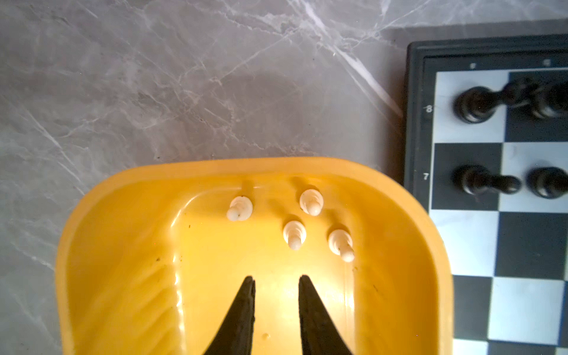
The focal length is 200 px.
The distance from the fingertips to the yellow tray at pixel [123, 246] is 3.5 in.
